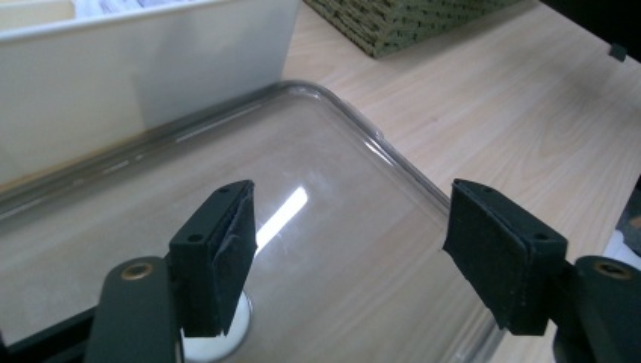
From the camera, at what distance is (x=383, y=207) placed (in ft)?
0.67

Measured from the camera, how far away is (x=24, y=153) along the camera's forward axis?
0.15 metres

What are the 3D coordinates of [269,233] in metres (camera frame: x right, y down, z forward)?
(-0.027, 0.028, 0.175)

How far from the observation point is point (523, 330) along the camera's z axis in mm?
72

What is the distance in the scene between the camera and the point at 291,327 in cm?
15.2

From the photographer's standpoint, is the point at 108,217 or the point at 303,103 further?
the point at 303,103

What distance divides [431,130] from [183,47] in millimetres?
185

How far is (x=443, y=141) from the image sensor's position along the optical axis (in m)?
0.26

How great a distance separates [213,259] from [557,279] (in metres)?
0.07

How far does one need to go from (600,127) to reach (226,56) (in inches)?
14.24

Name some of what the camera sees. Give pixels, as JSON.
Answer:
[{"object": "small white disc", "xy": [219, 344]}, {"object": "clear plastic lid", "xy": [363, 139]}]

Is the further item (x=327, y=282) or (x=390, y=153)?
(x=390, y=153)

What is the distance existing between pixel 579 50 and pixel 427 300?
43.6 cm

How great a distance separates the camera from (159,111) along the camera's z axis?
0.18 m

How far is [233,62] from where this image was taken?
19.2 cm

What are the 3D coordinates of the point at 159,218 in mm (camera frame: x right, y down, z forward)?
(-82, 19, 165)

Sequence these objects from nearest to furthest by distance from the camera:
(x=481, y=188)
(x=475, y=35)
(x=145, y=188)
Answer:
(x=481, y=188), (x=145, y=188), (x=475, y=35)

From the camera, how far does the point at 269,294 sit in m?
0.16
